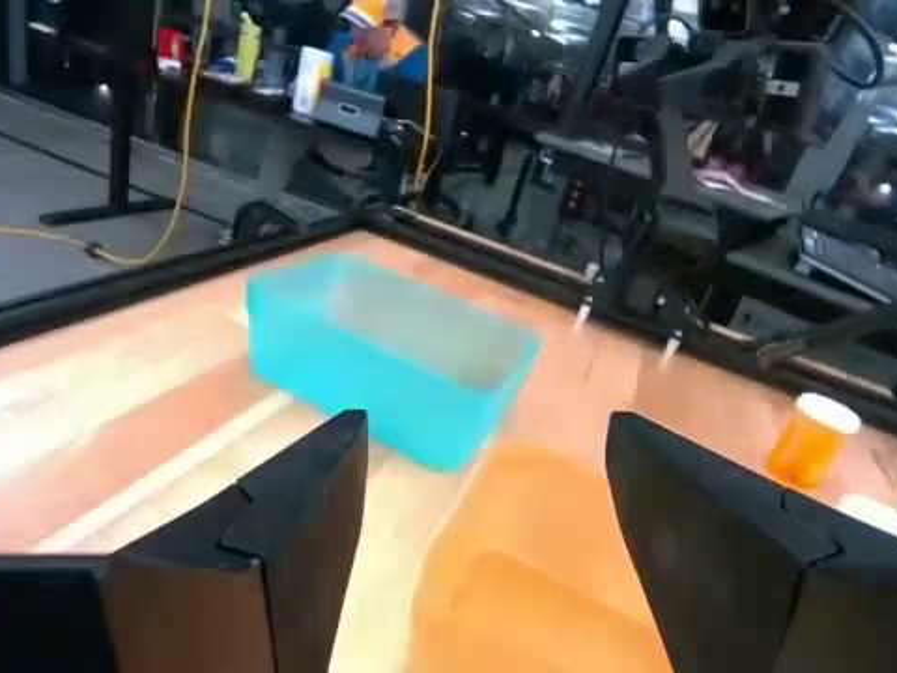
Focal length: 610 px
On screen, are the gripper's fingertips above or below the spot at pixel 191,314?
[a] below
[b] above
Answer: a
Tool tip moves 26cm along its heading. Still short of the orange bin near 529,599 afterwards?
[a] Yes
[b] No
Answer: b
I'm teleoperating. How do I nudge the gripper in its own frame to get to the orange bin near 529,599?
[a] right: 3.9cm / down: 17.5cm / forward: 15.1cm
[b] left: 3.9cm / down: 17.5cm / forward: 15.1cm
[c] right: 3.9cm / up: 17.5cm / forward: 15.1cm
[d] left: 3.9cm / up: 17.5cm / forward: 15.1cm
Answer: a
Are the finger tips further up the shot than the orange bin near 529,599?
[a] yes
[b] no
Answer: a
